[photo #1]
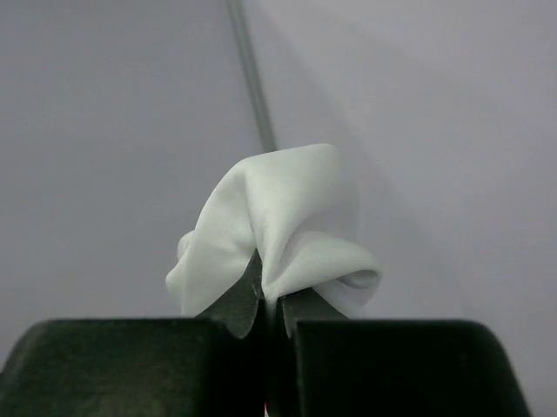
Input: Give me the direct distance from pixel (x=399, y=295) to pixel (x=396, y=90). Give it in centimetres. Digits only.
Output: 43.8
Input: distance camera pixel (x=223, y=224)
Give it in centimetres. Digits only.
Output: 13.3
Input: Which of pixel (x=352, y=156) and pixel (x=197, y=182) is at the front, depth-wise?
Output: pixel (x=352, y=156)
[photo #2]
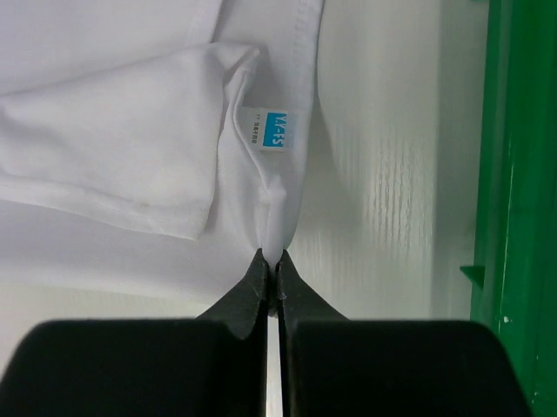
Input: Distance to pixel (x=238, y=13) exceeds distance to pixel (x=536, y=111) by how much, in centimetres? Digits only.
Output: 6.8
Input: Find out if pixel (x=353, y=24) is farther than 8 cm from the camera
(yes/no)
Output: yes
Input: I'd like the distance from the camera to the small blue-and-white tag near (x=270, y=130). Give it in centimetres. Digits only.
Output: 16.8
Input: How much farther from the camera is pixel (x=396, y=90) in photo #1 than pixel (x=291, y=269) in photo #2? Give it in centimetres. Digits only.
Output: 43.4
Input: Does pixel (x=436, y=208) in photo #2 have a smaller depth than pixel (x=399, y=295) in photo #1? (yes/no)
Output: yes
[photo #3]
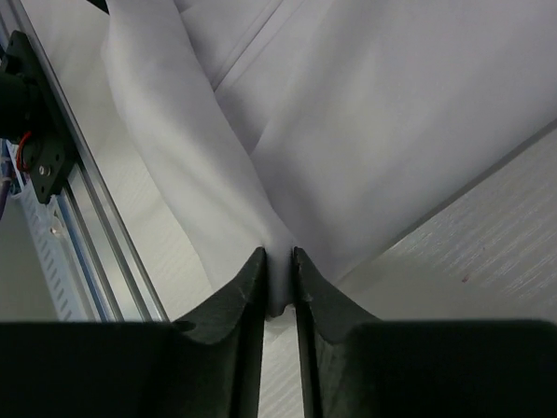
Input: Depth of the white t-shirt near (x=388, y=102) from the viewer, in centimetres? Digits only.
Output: 15.1
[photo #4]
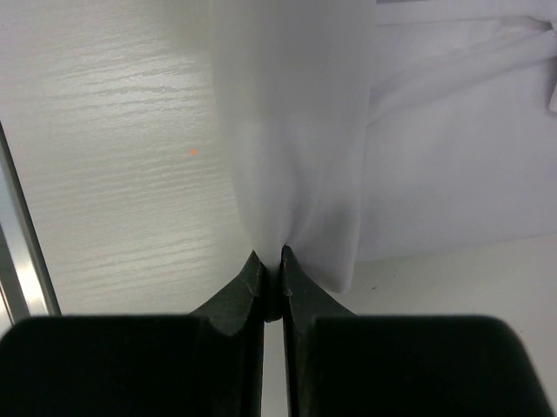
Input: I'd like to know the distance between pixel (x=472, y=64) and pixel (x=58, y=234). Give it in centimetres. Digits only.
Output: 22.0
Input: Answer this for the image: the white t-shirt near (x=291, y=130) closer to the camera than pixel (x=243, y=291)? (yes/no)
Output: no
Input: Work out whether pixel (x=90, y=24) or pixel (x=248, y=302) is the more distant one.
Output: pixel (x=90, y=24)
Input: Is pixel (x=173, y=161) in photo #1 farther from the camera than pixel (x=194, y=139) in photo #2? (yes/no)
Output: yes
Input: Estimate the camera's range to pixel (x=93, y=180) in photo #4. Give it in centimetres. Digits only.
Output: 16.3
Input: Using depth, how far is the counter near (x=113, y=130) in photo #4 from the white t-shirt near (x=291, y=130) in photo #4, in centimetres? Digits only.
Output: 8.6
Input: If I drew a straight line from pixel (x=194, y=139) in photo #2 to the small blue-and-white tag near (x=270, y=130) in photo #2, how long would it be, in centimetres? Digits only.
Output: 3.9
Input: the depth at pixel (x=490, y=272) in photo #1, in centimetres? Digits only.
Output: 54.0
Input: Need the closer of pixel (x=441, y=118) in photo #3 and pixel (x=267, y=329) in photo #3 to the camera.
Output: pixel (x=441, y=118) in photo #3
